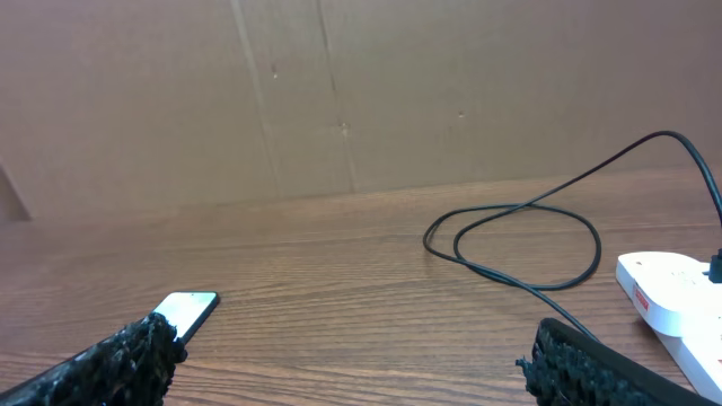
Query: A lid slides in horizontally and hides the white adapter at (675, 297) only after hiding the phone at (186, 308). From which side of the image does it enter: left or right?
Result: left
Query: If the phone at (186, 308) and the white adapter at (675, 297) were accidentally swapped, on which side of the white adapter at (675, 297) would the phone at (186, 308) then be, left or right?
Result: right
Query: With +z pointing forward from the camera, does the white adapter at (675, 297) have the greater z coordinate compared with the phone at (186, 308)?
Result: no
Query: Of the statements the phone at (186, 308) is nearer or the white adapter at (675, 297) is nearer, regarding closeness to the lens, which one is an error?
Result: the phone is nearer
